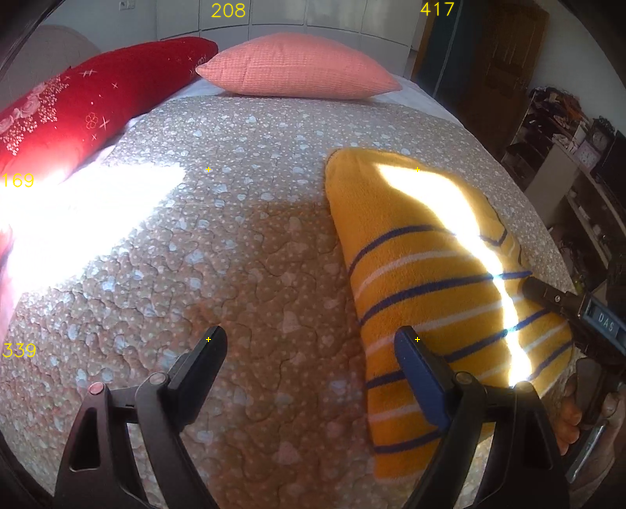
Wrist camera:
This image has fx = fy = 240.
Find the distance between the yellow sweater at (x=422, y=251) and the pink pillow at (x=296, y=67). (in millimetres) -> 495
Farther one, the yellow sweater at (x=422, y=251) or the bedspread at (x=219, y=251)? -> bedspread
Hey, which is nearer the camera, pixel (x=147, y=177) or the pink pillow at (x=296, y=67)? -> pixel (x=147, y=177)
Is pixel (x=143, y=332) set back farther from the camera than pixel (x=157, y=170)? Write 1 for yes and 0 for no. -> 0
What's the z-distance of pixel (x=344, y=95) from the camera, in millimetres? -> 467
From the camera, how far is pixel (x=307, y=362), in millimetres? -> 160
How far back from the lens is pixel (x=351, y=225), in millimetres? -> 194
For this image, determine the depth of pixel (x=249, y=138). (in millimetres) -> 339
